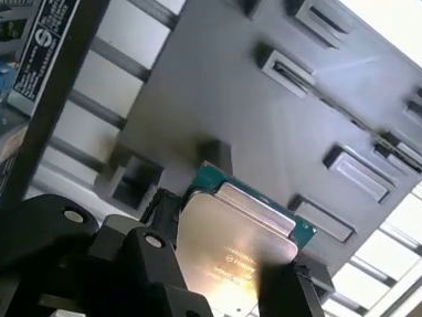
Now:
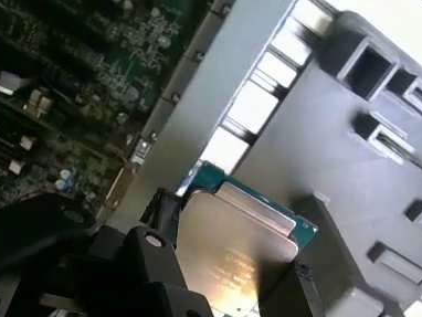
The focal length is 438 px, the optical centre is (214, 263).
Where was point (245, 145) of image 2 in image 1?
[140, 82]
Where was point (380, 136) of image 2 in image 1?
[278, 66]
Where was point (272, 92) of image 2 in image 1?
[162, 20]
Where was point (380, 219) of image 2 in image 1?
[295, 167]
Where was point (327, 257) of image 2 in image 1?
hidden
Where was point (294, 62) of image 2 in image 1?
out of view
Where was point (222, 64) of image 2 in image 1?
out of view
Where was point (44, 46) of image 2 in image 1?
out of view
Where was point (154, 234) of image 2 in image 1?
on the gripper
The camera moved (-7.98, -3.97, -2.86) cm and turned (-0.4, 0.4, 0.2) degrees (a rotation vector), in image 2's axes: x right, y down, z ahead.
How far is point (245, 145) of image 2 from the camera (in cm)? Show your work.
Same point in image 1: (140, 82)
Lens distortion: small
Without the rotation = (140, 82) rotated by (0.4, -0.4, -0.2) degrees = (136, 78)
Parallax in x = 136 - 245 = -109 px
Pixels from centre = 136 - 214 = -78 px
Depth = (focal length × move right - pixels from centre × move ahead) / parallax = (438 × (-7.98) - (-78) × (-2.86)) / (-109) = (-3495.24 - 223.08) / (-109) = -3718.32 / (-109) = 34.1 cm
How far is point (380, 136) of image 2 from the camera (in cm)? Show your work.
Same point in image 1: (278, 66)
Lens distortion: small
Without the rotation = (278, 66) rotated by (0.4, -0.4, -0.2) degrees = (274, 62)
Parallax in x = 274 - 380 = -106 px
Pixels from centre = 274 - 214 = 60 px
Depth = (focal length × move right - pixels from centre × move ahead) / parallax = (438 × (-7.98) - 60 × (-2.86)) / (-106) = (-3495.24 - (-171.6)) / (-106) = -3323.64 / (-106) = 31.4 cm
